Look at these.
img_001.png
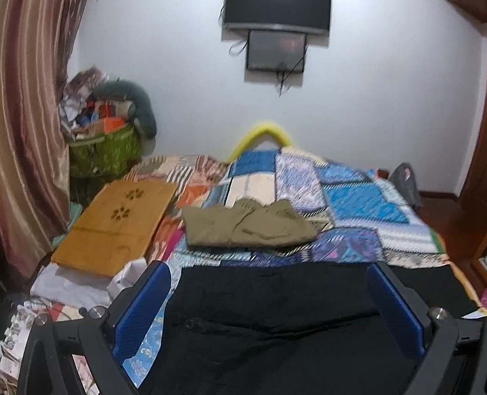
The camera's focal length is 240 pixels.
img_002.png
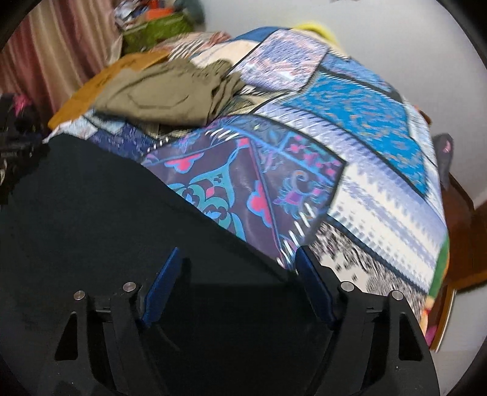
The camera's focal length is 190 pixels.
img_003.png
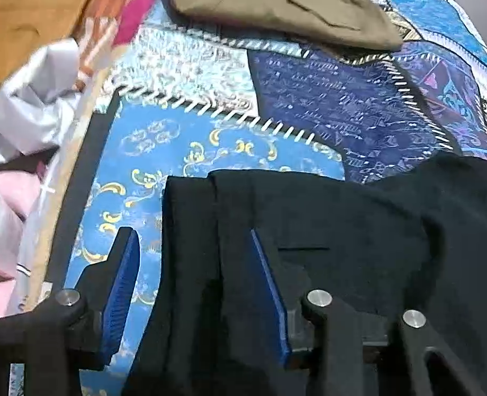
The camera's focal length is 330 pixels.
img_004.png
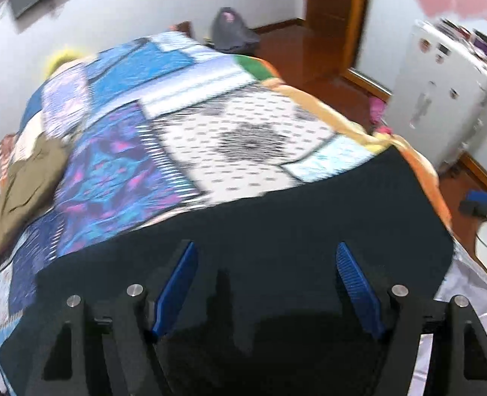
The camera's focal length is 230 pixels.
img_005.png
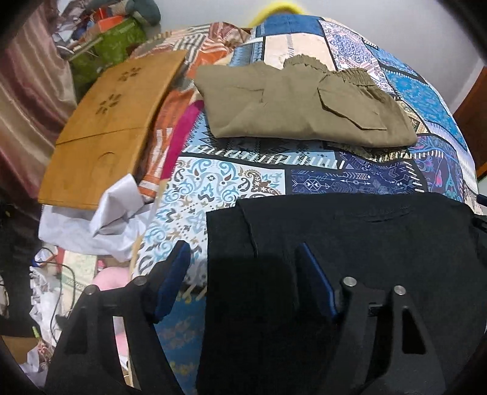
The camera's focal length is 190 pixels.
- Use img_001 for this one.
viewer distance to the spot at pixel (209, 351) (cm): 28.1
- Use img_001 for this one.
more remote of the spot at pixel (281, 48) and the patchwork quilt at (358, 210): spot at pixel (281, 48)
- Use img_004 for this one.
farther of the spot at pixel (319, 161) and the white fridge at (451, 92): white fridge at (451, 92)
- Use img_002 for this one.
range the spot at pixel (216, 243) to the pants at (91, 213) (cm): 13.9
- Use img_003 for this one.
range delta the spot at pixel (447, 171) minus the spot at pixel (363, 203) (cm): 3.5
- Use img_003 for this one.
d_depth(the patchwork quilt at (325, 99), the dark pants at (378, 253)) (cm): 12.8
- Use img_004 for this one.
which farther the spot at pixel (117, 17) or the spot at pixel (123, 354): spot at pixel (117, 17)
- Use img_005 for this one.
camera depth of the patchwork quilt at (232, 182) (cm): 19.0
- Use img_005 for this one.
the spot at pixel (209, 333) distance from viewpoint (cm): 9.5
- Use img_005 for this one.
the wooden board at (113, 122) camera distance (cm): 30.2
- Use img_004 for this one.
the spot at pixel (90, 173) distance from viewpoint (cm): 30.0
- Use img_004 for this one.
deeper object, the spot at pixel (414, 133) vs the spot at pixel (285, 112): spot at pixel (414, 133)
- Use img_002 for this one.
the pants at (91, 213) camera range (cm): 15.5
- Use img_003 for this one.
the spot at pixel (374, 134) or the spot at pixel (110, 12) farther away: spot at pixel (110, 12)
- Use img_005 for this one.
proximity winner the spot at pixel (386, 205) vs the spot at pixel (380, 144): spot at pixel (386, 205)
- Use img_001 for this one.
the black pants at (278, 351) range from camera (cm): 27.8
